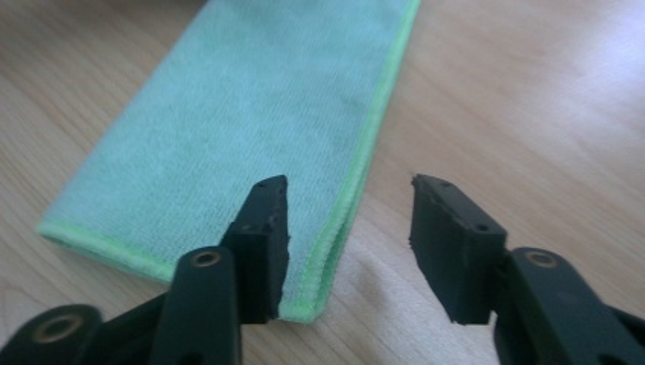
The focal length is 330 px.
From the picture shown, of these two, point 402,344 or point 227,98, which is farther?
point 227,98

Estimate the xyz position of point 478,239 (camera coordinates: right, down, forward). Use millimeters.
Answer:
(34, 12, 71)

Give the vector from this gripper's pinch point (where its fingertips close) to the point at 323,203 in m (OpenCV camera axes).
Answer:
(-0.008, 0.001, 0.044)

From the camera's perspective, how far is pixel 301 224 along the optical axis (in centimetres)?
15.1

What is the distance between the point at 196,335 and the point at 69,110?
0.601 feet

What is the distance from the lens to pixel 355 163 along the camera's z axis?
0.167 metres

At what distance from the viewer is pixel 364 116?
180 mm

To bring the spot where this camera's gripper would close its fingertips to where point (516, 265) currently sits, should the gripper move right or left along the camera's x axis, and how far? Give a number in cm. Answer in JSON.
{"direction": "right", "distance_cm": 3.0}

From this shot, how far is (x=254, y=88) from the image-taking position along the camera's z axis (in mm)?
187

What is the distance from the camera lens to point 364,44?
0.672 feet

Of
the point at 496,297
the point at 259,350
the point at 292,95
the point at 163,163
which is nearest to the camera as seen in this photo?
the point at 496,297

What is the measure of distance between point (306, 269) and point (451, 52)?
0.527 ft

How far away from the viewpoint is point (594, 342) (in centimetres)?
4.8

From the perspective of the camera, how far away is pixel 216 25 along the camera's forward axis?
0.687 feet

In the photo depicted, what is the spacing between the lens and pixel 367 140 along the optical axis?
0.568 ft

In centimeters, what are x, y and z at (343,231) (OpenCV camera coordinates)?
(1.0, 2.2, 15.0)

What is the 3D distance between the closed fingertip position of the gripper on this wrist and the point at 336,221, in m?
0.041

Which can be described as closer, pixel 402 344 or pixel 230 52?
pixel 402 344

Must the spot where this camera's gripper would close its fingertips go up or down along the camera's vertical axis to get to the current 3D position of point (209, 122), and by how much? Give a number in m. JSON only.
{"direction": "up", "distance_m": 0.041}

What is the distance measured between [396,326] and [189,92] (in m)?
0.159

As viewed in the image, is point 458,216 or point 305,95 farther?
point 305,95

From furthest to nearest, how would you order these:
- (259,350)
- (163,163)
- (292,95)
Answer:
(292,95)
(163,163)
(259,350)

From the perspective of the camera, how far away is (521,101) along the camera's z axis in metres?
0.189

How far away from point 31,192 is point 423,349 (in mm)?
189

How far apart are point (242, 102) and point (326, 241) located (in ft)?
0.298

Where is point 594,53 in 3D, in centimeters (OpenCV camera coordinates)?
(17.4, -8.3, 20.9)

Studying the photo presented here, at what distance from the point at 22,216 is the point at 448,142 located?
208mm
